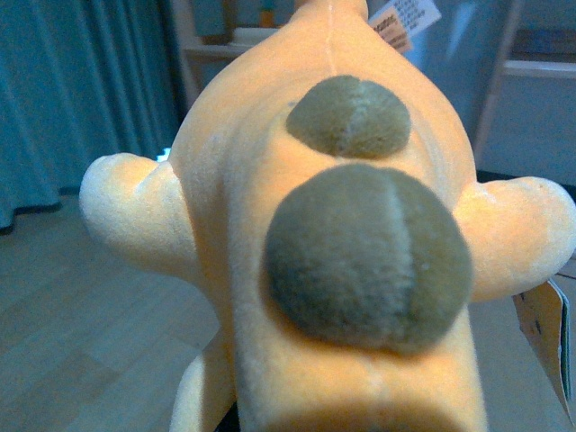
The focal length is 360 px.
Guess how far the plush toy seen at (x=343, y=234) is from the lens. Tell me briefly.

It's roughly 48 mm from the lens.

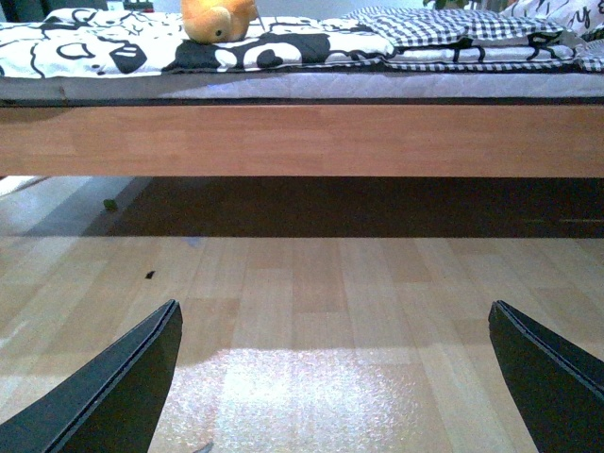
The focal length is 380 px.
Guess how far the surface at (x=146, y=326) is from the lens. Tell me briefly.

It's roughly 87 mm from the lens.

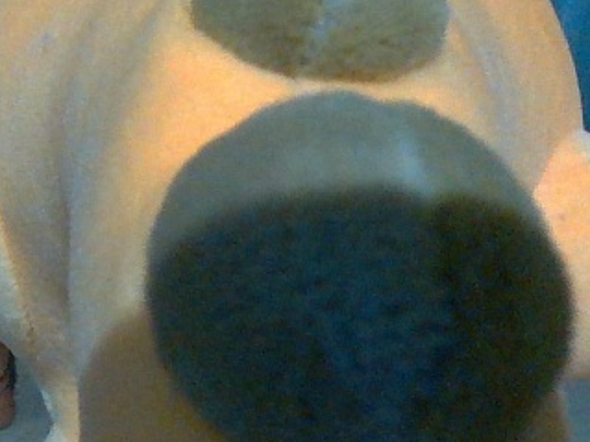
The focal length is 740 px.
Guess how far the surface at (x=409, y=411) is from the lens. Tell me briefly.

It's roughly 50 mm from the lens.

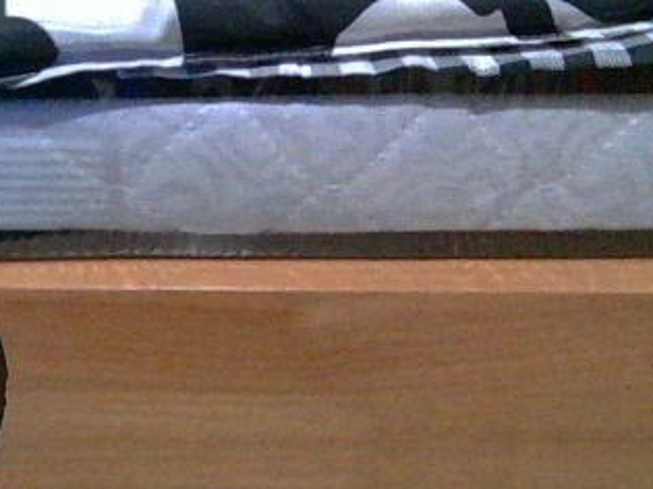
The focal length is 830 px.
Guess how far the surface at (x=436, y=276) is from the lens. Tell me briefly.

It's roughly 291 mm from the lens.

